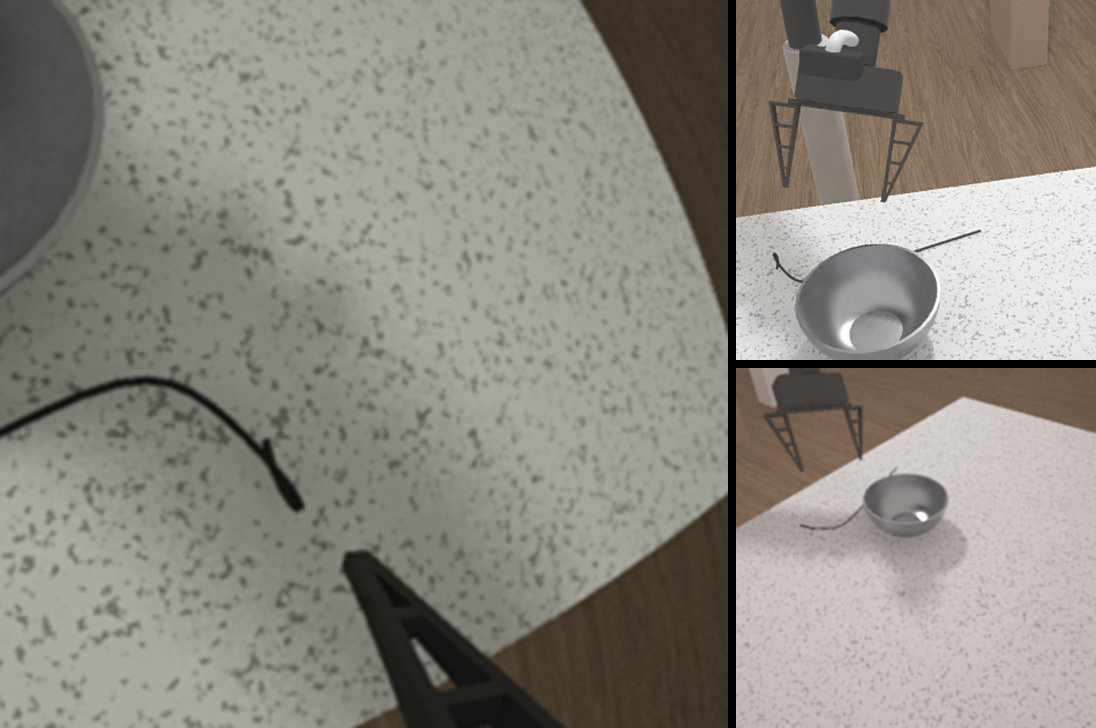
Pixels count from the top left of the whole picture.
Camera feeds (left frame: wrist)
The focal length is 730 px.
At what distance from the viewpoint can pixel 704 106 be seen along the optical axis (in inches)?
79.83

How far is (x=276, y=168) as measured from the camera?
0.917 feet

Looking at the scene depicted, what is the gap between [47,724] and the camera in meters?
0.19

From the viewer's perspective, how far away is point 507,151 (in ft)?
1.16

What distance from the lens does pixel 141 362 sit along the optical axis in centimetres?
23.3

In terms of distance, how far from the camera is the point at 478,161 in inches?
13.35

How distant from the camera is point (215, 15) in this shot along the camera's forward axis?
0.935 feet

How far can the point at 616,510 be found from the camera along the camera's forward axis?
13.20 inches
